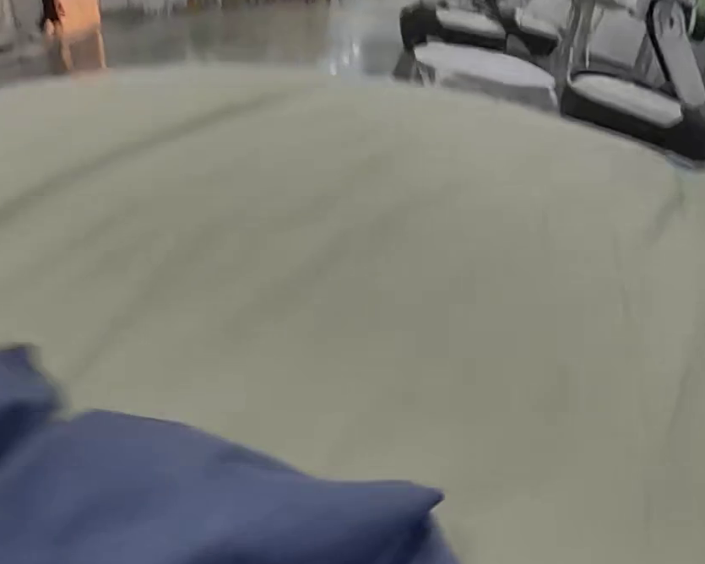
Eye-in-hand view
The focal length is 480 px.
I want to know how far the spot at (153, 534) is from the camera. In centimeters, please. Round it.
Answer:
The depth is 13cm.
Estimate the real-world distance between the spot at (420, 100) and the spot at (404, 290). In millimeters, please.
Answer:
Best guess: 416mm.
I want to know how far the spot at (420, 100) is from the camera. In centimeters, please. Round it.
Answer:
Roughly 59cm from the viewpoint.
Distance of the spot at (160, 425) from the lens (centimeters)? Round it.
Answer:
Looks like 18cm.
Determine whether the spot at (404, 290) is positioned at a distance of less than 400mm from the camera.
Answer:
Yep.
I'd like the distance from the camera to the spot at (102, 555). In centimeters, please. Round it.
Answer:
It's 13cm away.
